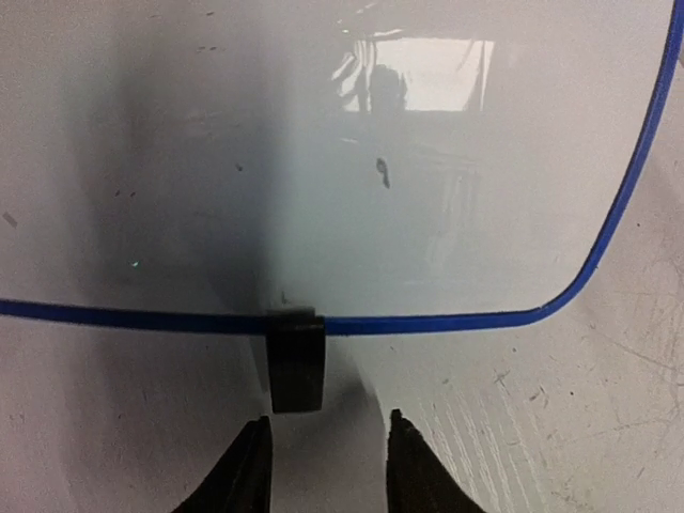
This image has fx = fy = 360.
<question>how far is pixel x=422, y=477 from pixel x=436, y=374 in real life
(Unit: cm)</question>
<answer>That's roughly 5.2 centimeters.</answer>
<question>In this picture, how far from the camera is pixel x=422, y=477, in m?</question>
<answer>Approximately 0.064 meters.</answer>
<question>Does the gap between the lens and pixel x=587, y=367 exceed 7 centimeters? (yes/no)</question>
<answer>yes</answer>
